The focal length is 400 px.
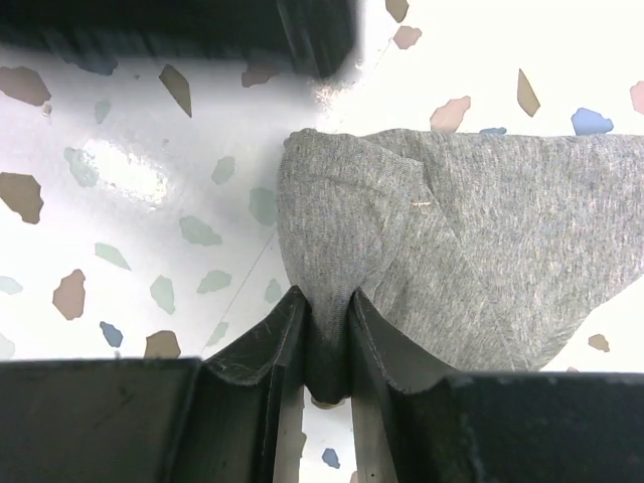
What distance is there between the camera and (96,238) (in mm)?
149

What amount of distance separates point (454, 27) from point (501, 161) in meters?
0.052

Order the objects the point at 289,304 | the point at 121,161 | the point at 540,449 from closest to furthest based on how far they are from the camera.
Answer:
the point at 540,449 < the point at 289,304 < the point at 121,161

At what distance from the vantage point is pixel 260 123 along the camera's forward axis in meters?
0.146

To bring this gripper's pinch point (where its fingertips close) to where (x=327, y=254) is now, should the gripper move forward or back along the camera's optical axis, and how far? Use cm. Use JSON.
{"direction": "back", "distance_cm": 2.2}

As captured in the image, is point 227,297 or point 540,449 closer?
point 540,449

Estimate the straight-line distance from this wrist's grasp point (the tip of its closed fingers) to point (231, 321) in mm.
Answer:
42

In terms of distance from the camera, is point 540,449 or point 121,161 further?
point 121,161

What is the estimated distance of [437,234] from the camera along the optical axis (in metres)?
0.150

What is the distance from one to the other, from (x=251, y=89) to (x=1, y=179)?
9.6cm

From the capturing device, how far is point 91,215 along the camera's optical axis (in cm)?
14.7

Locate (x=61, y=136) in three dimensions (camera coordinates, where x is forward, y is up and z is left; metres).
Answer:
(0.140, 0.040, 0.096)

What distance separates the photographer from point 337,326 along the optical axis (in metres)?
0.124

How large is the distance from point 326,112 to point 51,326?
0.446 feet

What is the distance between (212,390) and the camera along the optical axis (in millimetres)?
38

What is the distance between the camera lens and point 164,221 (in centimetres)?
15.0

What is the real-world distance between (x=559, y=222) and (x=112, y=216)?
0.174 meters

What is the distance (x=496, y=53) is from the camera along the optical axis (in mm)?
148

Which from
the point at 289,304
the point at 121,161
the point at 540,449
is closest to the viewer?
the point at 540,449

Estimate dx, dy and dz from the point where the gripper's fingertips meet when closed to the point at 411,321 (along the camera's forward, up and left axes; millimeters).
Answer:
(9, -12, -34)

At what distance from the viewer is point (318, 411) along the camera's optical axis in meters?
0.175

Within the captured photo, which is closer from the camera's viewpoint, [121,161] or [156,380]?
[156,380]

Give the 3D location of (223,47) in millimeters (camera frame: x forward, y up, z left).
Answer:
(139, 71, 38)

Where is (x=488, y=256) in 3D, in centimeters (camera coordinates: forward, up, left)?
(15.6, -0.3, -6.3)

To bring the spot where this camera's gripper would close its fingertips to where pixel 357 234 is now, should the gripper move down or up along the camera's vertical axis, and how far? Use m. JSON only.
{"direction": "up", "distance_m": 0.022}

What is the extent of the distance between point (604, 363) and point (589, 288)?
0.147 ft

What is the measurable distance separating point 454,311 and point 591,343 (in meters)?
0.076
